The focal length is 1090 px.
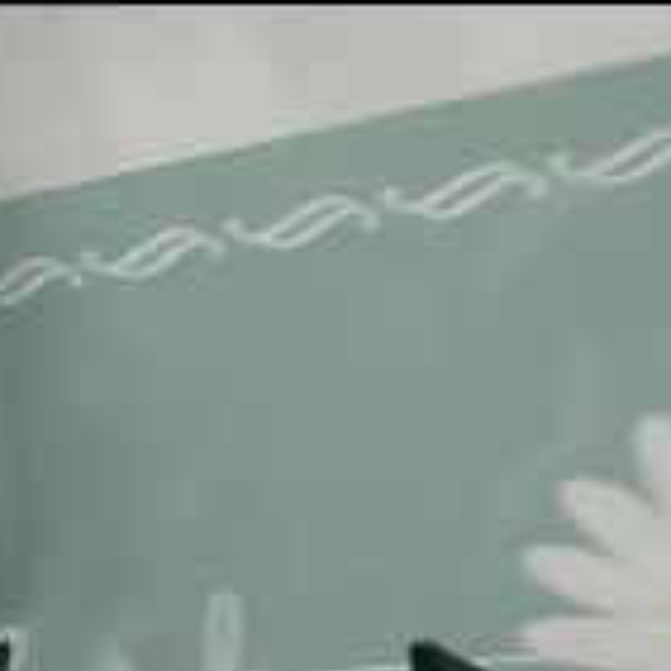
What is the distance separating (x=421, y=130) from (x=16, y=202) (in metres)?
0.094

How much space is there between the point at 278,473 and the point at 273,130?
0.080 m

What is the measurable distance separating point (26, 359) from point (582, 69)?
142 mm

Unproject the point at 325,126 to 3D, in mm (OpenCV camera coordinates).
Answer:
(-3, -45, 247)

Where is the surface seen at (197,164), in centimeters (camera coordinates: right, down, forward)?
(-3.1, -3.9, 25.1)

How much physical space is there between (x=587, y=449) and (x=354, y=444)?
0.052 metres

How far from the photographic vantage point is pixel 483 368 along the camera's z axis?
0.252 meters

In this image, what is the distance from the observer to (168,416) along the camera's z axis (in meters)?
0.264

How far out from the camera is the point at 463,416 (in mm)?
255

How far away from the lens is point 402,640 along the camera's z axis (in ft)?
0.885

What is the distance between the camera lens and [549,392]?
251mm

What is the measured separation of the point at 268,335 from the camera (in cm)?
25.6

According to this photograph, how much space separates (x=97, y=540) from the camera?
0.903 feet

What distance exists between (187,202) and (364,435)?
0.068m

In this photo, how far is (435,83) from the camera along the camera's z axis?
245mm

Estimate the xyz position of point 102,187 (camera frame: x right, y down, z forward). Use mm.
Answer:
(-54, -34, 254)

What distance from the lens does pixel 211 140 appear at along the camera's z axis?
0.818 ft

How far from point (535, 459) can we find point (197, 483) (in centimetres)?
8.1
